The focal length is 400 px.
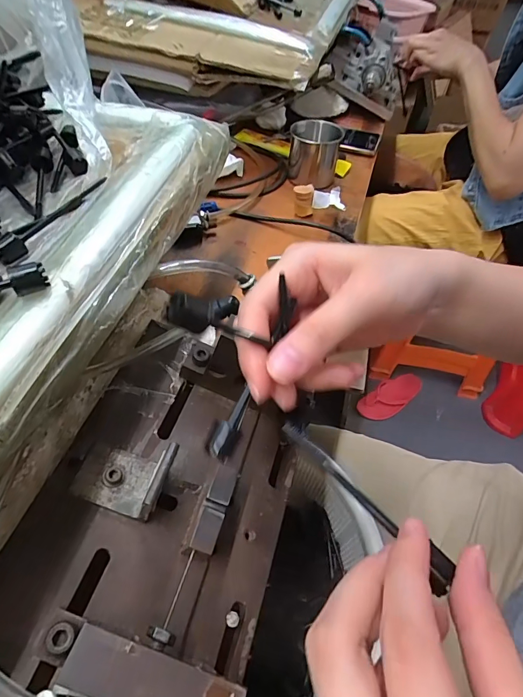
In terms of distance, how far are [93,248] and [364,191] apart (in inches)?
18.35

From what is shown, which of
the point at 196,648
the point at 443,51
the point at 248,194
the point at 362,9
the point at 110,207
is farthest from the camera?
the point at 362,9

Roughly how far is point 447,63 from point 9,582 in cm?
95.3

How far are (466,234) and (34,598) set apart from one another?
0.819 meters

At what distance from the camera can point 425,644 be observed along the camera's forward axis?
116mm

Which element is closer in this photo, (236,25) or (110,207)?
(110,207)

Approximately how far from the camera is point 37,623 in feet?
0.663

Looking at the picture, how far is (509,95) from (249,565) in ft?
2.655

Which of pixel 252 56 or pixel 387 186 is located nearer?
pixel 252 56

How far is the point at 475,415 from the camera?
114.8 cm

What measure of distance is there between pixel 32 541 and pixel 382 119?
2.769 feet

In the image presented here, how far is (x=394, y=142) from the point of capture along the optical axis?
109.1 cm

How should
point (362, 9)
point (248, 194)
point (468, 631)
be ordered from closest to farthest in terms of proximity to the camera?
point (468, 631)
point (248, 194)
point (362, 9)

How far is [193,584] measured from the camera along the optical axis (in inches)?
9.21

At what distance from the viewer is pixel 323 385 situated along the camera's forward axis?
0.200m

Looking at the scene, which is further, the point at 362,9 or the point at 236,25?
the point at 362,9

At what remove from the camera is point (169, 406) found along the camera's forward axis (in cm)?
28.7

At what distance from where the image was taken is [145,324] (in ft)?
1.104

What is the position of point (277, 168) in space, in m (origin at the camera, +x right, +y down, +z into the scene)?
(0.024, -0.270, 0.594)

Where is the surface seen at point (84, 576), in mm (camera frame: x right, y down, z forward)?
(-98, 126, 219)

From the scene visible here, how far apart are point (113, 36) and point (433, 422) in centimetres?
116.3

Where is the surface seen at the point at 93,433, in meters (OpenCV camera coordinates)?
(-0.110, 0.056, 0.261)

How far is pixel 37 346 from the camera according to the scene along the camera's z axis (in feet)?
0.623
